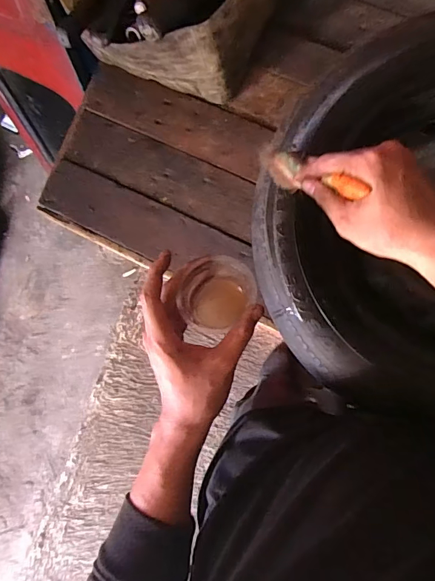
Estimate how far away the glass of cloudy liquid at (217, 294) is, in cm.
41.1
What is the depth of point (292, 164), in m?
0.415
